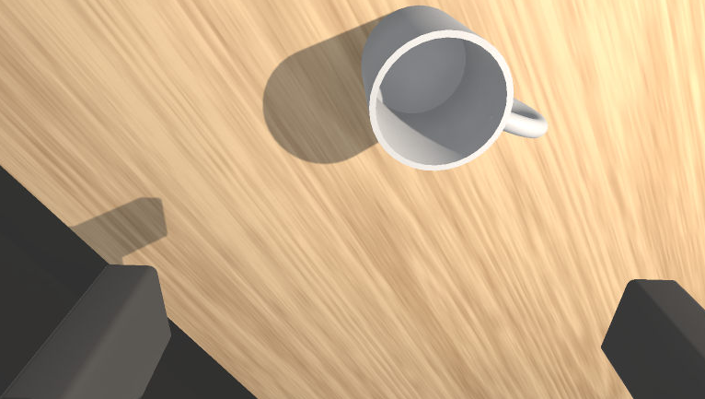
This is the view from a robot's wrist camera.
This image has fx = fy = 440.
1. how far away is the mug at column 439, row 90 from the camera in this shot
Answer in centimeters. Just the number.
27.6
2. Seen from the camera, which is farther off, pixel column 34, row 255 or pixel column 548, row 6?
pixel column 34, row 255
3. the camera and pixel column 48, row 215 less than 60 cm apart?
no
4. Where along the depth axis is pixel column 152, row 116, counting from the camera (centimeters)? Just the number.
28.3
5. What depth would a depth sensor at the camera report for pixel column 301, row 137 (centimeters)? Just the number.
29.4
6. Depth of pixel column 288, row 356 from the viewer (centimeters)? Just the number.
40.1
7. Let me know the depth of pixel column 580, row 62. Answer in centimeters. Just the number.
27.4
